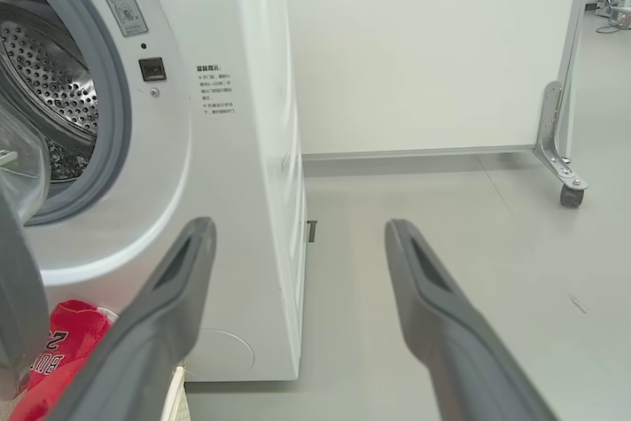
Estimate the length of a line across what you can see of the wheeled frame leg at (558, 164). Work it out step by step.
Real span ≈ 24.0 cm
Endpoints: (543, 100), (569, 206)
Span in pixels = √((569 - 543)² + (206 - 100)²) = 109 px
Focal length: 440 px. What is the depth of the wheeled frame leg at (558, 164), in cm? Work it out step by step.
Depth = focal length · real span / span in pixels = 440 · 24.0 / 109 = 96.9 cm
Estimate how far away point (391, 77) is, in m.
0.933
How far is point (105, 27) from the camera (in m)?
0.360
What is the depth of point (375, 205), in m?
0.956
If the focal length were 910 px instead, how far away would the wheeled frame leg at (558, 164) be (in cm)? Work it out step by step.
Depth = focal length · real span / span in pixels = 910 · 24.0 / 109 = 200.4 cm
